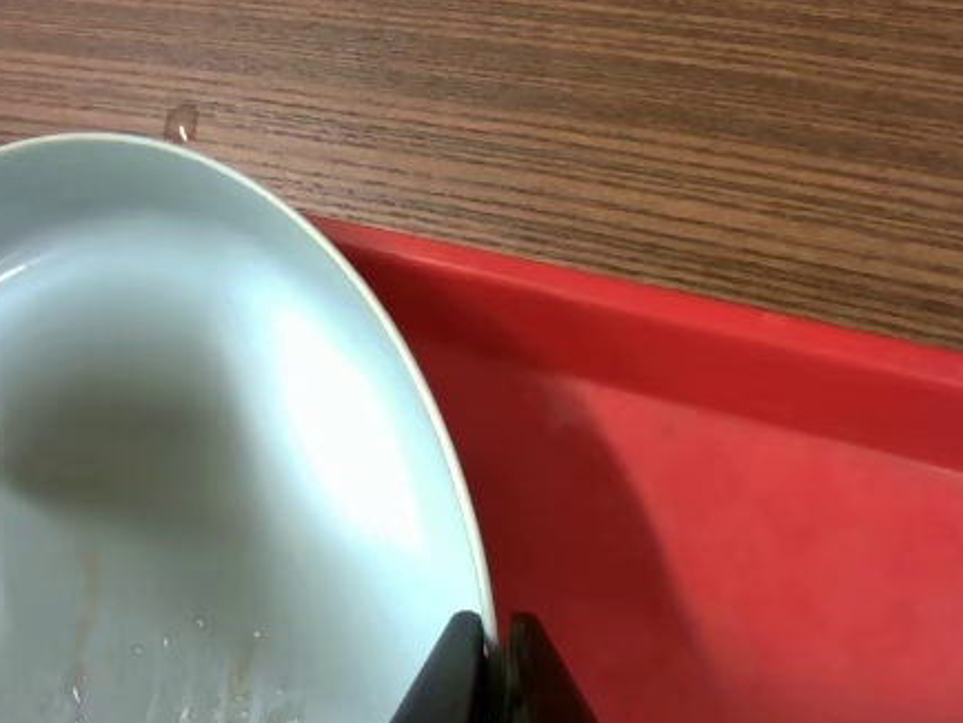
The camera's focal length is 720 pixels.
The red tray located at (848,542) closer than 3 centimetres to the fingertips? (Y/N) N
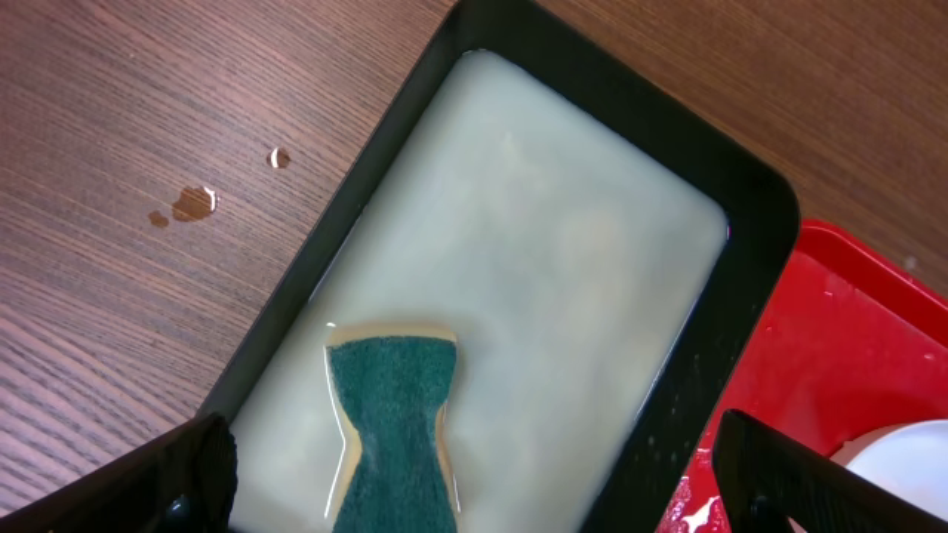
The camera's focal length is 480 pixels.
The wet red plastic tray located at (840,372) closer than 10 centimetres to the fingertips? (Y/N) N
